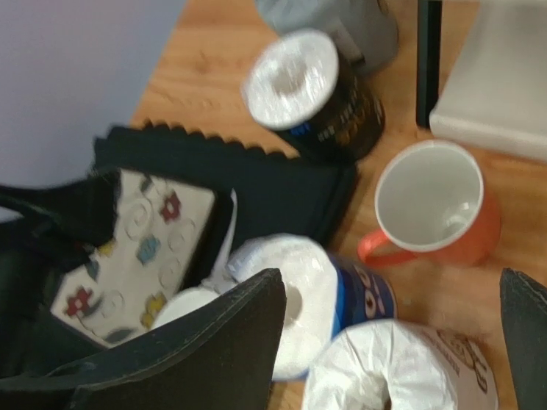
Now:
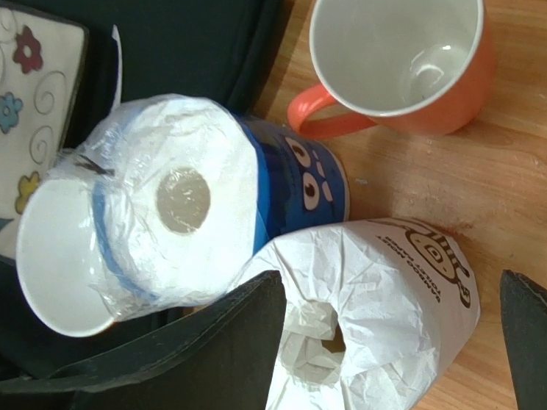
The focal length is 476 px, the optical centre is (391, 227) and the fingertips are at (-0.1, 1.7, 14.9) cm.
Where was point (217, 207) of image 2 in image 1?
[307, 310]
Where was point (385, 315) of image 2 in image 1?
[420, 380]
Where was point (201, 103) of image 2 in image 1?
[301, 239]
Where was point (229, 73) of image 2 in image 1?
[313, 223]
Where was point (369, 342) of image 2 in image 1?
[408, 398]
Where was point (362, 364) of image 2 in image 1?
out of view
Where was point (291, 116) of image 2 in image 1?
[360, 250]
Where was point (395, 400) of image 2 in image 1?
out of view
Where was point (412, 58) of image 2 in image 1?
[443, 212]
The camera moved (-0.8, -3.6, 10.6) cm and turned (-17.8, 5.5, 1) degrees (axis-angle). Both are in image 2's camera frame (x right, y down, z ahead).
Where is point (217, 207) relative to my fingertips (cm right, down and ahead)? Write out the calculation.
Match in image 1: (307, 310)
Lens distortion: small
Without the rotation = (307, 310) rotated by (17.8, -5.5, -1) degrees = (259, 163)
Shift in y = 163 - 207 = -44 px
Pixels from centre = 163 - 227 = -64 px
Depth = (focal length * move down - pixels from centre * move ahead) / shift = (476 * (-3.6) - (-64) * 10.6) / (-44) = (-1713.6 - (-678.4)) / (-44) = -1035.2 / (-44) = 23.5 cm
Right of the camera = (x - centre x) * depth / focal length = (217 - 391) * 23.5 / 476 = -8.6 cm
Down from the camera = (y - centre y) * depth / focal length = (207 - 227) * 23.5 / 476 = -1.0 cm
Offset = (right, down, depth) - fingertips = (-8.6, -1.0, 23.5) - (-0.1, 1.7, 14.9) = (-8.5, -2.7, 8.6) cm
Between the fingers? no
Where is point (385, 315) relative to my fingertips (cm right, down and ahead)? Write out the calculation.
Match in image 1: (420, 380)
Lens distortion: small
Without the rotation = (420, 380) rotated by (17.8, -5.5, -1) degrees = (375, 227)
Shift in y = 227 - 315 = -88 px
Pixels from centre = 227 - 227 = 0 px
Depth = (focal length * move down - pixels from centre * move ahead) / shift = (476 * (-3.6) - 0 * 10.6) / (-88) = (-1713.6 - 0) / (-88) = -1713.6 / (-88) = 19.5 cm
Right of the camera = (x - centre x) * depth / focal length = (385 - 391) * 19.5 / 476 = -0.2 cm
Down from the camera = (y - centre y) * depth / focal length = (315 - 227) * 19.5 / 476 = 3.6 cm
Offset = (right, down, depth) - fingertips = (-0.2, 3.6, 19.5) - (-0.1, 1.7, 14.9) = (-0.1, 1.9, 4.6) cm
Between the fingers? no
